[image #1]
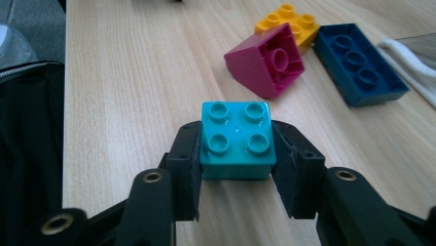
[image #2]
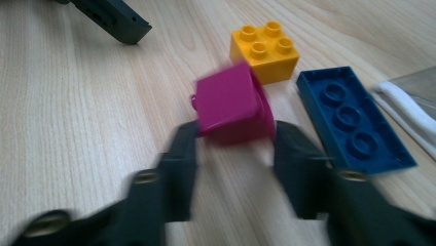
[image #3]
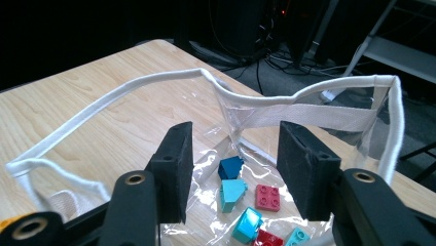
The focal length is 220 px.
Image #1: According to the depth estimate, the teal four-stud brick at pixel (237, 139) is 8.4 cm from the camera.
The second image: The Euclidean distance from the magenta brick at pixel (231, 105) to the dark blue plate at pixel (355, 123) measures 7.2 cm.
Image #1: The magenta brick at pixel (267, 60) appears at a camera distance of 12.6 cm.
